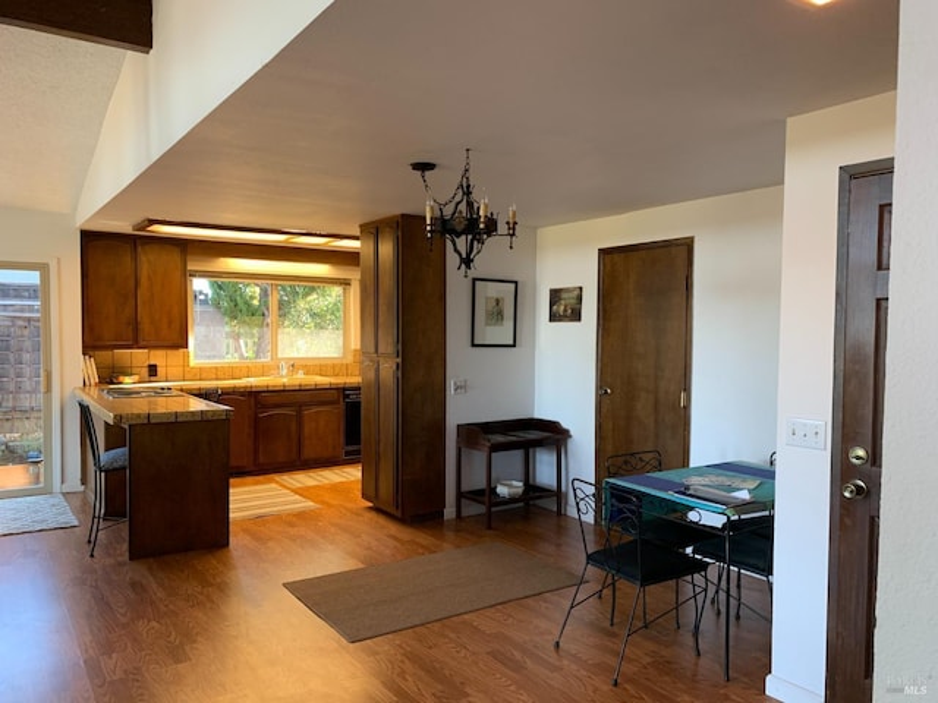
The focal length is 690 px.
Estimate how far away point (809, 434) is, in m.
2.622
